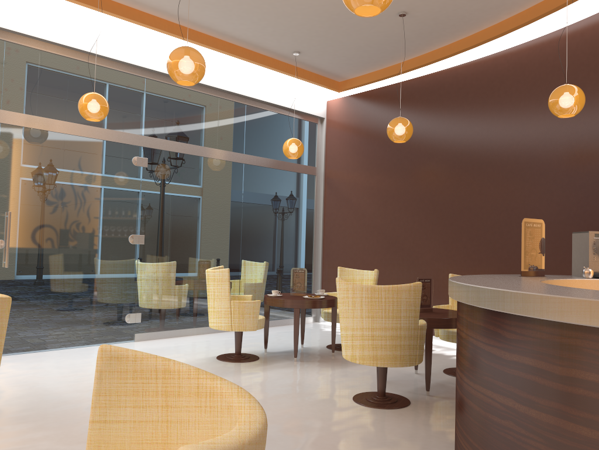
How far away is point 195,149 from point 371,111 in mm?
2889

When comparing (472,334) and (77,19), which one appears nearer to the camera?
(472,334)

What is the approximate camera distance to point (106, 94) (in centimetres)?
638

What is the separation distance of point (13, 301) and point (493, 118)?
19.9 feet

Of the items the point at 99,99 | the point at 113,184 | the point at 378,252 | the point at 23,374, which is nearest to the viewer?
the point at 23,374

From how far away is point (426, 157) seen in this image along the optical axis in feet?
24.3

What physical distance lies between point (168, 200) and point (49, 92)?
1922mm

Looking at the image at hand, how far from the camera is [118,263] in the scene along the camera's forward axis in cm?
647

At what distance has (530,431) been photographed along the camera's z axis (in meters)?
2.16

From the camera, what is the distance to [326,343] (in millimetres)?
6876

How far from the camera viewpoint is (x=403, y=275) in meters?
7.61

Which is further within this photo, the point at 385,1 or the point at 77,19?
the point at 77,19

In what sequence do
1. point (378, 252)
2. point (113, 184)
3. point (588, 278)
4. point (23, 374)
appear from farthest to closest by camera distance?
point (378, 252) → point (113, 184) → point (23, 374) → point (588, 278)

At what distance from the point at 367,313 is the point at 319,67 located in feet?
16.2

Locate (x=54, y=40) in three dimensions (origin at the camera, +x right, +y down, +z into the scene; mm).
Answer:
(-2781, -2096, 5892)

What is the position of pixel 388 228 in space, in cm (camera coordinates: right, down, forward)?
(135, 6, 786)

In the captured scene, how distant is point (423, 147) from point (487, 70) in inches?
52.2

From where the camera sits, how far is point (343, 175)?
8.60m

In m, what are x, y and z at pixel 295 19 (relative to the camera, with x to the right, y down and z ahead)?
(-0.05, -2.48, 6.26)

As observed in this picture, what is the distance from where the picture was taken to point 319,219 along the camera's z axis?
8915 mm

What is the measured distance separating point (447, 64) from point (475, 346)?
5.61m

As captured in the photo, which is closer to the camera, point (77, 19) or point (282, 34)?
point (77, 19)

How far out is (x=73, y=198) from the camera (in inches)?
240
